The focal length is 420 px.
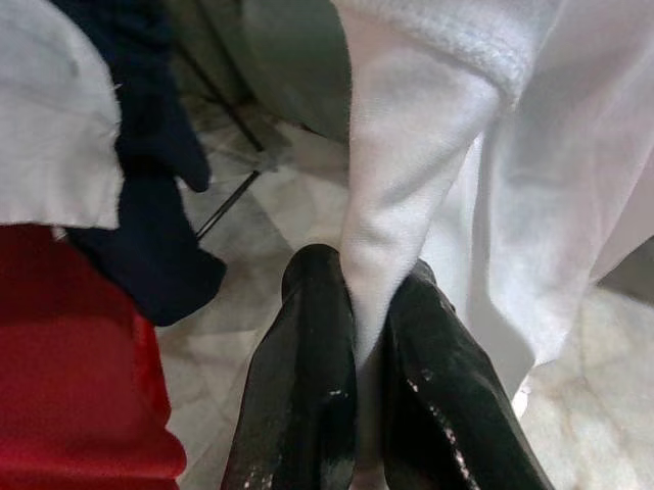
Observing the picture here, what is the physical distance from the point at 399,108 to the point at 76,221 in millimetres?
226

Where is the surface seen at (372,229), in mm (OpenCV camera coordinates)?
(7, -2, 65)

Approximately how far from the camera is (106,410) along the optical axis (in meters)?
0.359

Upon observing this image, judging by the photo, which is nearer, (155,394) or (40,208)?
(40,208)

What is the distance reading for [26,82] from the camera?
22.0 cm

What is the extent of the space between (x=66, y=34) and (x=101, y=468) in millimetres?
316

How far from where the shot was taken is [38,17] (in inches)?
9.54

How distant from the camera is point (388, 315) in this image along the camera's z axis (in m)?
0.066

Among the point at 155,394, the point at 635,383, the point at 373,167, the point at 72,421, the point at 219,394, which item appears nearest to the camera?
the point at 373,167

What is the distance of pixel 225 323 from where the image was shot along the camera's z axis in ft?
2.903

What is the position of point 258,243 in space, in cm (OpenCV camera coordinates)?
(-16.6, -0.2, 96.8)

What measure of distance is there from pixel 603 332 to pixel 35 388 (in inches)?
31.86

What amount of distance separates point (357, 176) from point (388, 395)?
3.5 cm

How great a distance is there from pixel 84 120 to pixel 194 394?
0.702 m

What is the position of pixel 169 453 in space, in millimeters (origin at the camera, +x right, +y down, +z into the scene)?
(-151, 198, 387)

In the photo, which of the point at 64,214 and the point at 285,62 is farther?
the point at 285,62

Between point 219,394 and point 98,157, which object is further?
point 219,394

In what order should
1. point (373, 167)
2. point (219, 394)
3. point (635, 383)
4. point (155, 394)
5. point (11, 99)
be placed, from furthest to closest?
point (219, 394), point (635, 383), point (155, 394), point (11, 99), point (373, 167)

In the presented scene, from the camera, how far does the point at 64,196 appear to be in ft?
0.728

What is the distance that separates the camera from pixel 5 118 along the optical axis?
204mm

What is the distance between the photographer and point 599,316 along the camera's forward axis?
728mm

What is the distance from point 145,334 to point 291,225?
0.533 m

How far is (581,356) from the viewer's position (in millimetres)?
702
